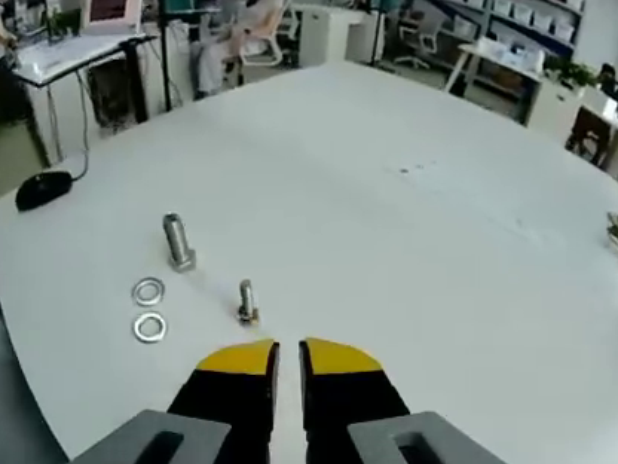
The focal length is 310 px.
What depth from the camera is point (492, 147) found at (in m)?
0.635

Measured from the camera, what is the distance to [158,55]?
169.6cm

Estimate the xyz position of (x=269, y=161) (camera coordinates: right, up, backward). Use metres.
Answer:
(-0.063, 0.114, -0.493)

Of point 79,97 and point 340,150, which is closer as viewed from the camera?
point 340,150

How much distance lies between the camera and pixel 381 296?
0.329m

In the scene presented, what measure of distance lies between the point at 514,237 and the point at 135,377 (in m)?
0.524

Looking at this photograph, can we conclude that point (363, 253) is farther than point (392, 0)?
No

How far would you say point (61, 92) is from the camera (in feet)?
4.363

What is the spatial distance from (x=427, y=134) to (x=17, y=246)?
78.9cm

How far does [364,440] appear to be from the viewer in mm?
58

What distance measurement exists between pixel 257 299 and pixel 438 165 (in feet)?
1.367

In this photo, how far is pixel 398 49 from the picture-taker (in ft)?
14.292

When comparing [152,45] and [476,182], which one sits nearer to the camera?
[476,182]

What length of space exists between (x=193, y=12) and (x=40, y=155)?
1596 millimetres

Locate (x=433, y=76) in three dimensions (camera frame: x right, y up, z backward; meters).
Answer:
(1.899, 2.231, -3.969)

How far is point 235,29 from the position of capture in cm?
182.9

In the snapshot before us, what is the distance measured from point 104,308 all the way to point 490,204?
22.63 inches

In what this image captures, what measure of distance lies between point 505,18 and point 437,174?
515.7 cm

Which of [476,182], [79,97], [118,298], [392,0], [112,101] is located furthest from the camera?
[392,0]

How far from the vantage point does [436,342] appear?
0.953 feet

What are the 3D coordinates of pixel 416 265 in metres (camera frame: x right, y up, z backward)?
(0.131, -0.042, -0.365)

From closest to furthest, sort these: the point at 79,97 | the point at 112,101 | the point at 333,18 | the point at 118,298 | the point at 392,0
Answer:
the point at 118,298
the point at 79,97
the point at 112,101
the point at 333,18
the point at 392,0

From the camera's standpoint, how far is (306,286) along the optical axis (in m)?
0.330
